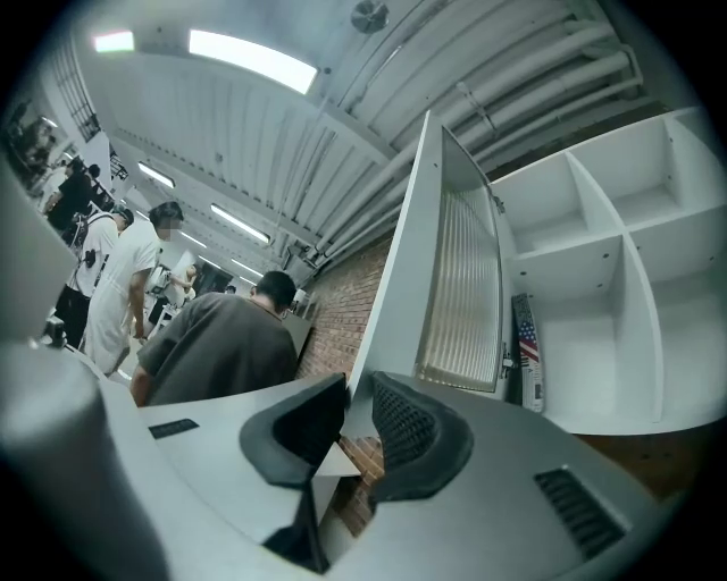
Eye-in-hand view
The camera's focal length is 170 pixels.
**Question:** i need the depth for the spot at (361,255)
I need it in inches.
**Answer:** Maybe 78 inches.

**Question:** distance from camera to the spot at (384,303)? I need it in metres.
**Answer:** I'd estimate 0.12 metres.

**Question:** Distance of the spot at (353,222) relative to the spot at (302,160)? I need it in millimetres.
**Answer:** Approximately 926 millimetres.

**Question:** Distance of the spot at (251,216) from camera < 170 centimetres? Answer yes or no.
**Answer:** No

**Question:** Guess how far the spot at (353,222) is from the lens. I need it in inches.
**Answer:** The depth is 70 inches.

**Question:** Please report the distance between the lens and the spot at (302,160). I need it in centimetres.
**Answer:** Somewhere near 159 centimetres.

